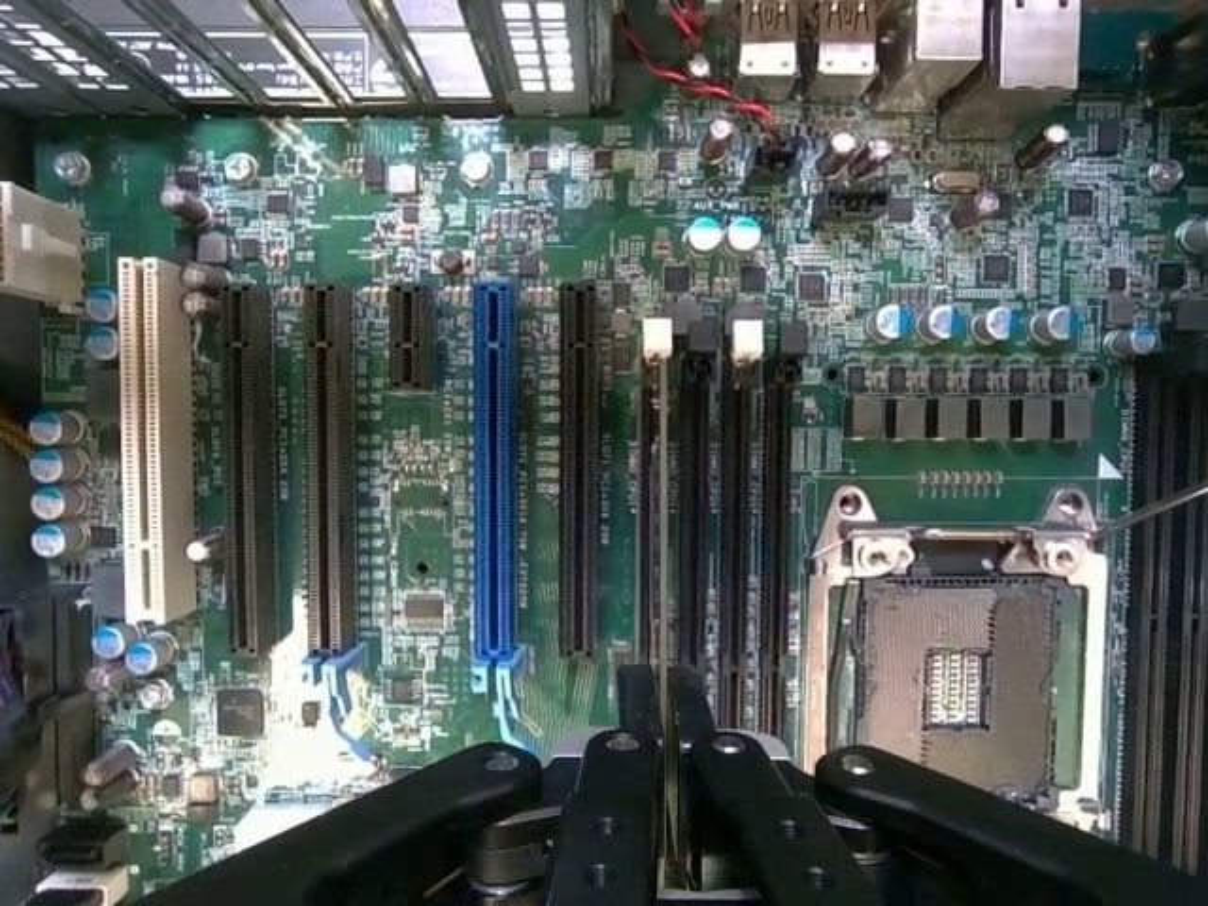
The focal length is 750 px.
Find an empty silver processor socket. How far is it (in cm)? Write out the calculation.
Position in the image: (963, 661)
Edge pixels: (806, 629), (1051, 637)
Size in the image = sqrt((1051 - 806)^2 + (637 - 629)^2) = 245 px
Physical size: about 6.2 cm
Distance = focal length * physical size / size in the image = 750 * 6.2 / 245 = 19.0 cm
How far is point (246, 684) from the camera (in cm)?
18.9
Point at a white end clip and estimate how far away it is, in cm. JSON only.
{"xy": [655, 340], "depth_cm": 16.7}
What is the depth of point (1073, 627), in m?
0.187
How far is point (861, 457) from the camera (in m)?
0.186
